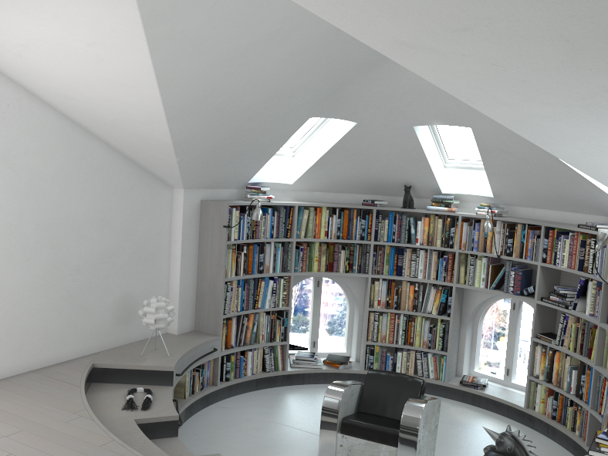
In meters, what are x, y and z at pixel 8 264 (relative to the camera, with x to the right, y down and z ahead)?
(-2.27, 0.28, 5.19)

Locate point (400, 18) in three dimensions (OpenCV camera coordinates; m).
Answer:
(0.43, -0.94, 3.08)

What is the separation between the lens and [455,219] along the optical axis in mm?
7493

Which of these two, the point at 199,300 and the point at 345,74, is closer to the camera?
the point at 345,74

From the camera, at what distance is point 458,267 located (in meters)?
7.53

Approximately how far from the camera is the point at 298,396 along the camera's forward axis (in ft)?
24.1

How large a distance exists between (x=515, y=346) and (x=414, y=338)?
12083 mm

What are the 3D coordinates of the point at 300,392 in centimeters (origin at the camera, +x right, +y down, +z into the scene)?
(-4, 180, 748)

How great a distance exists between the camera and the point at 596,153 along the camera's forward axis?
382cm

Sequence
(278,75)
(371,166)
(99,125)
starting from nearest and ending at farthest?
(278,75), (99,125), (371,166)

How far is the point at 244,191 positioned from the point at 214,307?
1328 mm

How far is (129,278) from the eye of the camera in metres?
6.36

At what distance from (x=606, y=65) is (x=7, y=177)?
163 inches

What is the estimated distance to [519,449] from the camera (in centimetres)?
390

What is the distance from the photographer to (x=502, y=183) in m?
7.11

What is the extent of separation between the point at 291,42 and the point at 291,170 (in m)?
2.92

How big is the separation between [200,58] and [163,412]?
2703mm

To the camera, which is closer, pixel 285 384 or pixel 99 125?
pixel 99 125

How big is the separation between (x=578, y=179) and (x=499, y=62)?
3.31 metres

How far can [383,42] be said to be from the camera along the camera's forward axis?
3294 millimetres

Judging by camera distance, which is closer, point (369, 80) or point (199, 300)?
point (369, 80)

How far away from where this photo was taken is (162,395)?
5625 millimetres

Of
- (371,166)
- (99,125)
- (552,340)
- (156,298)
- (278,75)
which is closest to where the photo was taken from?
(278,75)
